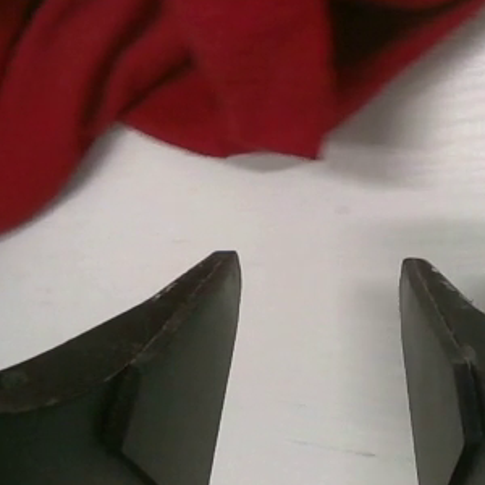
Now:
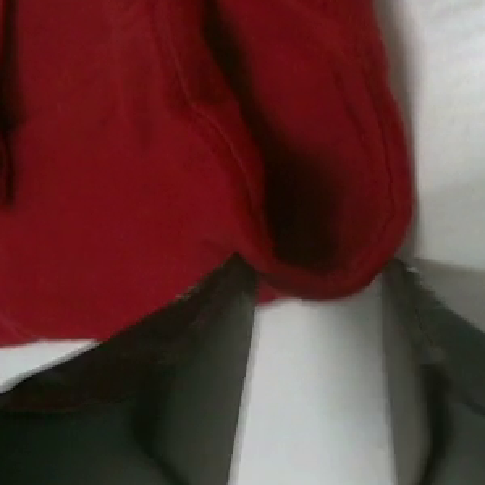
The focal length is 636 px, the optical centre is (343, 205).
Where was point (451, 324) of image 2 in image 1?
on the gripper
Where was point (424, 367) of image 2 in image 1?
on the gripper
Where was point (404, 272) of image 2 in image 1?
on the gripper
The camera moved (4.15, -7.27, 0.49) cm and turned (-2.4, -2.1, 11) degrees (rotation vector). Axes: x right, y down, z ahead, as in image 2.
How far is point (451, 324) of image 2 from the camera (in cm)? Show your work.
In image 1: it moves with the camera, so can't triangulate
Depth by eye ≈ 10.2 cm
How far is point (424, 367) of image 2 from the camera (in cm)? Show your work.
In image 1: it moves with the camera, so can't triangulate
Depth by eye ≈ 8.4 cm
